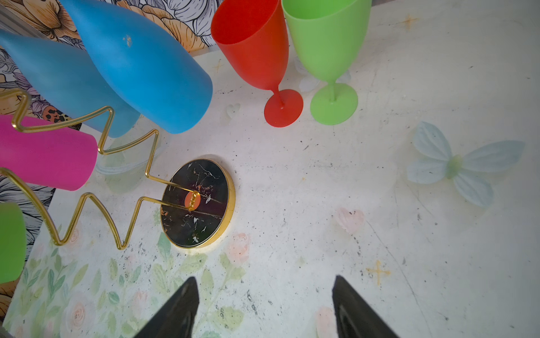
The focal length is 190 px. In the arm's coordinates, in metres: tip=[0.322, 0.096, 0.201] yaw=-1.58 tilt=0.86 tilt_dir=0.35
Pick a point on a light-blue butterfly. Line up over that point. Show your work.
Light-blue butterfly: pixel (456, 167)
Going straight down, the gripper lands at: (314, 261)
Offset right in the image ≈ 0.182 m
Offset up in the image ≈ 0.107 m
Image right, in the arm's axes = (cos(yaw), sin(yaw)) = (cos(-1.58), sin(-1.58)) = (-0.009, -1.000)
Image up, in the arm's axes = (-sin(yaw), cos(yaw)) = (1.000, -0.009)
Move = offset right × image right + offset up × image up = 0.182 × (-0.009, -1.000) + 0.107 × (1.000, -0.009) = (0.105, -0.183) m
Goal = tip + move = (0.322, 0.096) + (0.105, -0.183) = (0.427, -0.087) m
Length of the move = √(0.105² + (-0.183)²) = 0.211 m
Lined up before moving (within 0.02 m)? 0.211 ≥ 0.02, so no
